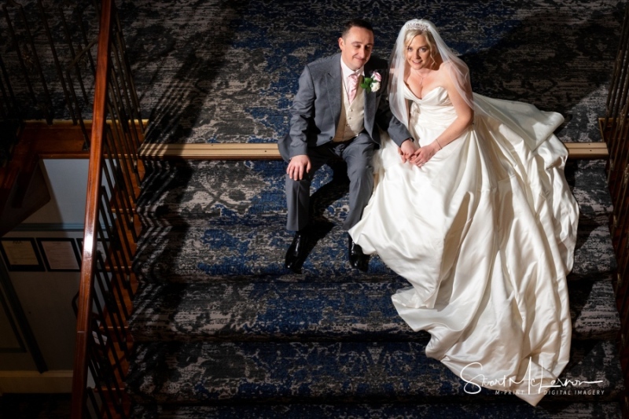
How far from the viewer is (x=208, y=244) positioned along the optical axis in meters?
3.87

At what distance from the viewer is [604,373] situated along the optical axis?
3453 millimetres

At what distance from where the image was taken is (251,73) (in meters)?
4.59

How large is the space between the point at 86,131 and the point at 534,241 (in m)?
2.92

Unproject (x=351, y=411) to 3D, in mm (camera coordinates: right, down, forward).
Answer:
(211, 1143, 3527)

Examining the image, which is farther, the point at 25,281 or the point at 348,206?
the point at 25,281

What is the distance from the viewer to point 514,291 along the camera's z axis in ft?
10.9

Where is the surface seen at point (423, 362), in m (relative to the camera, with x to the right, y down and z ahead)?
(0.62, 0.87, 3.53)

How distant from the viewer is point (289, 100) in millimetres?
4383

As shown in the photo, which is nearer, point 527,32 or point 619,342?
point 619,342

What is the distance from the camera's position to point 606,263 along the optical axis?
3.67 meters

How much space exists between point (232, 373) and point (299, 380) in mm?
387

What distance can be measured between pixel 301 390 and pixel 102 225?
236 cm

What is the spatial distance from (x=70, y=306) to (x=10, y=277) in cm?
57

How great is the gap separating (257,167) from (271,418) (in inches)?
61.7

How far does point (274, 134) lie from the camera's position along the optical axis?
13.6ft

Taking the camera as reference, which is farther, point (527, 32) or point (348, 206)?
point (527, 32)

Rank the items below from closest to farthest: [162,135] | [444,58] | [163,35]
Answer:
1. [444,58]
2. [162,135]
3. [163,35]

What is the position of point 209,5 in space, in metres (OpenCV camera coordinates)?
(-0.87, -1.70, 5.19)

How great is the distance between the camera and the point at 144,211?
12.9 ft

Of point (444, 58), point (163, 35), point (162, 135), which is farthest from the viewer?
point (163, 35)

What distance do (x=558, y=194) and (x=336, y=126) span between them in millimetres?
1338

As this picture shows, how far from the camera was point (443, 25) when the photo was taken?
492 centimetres
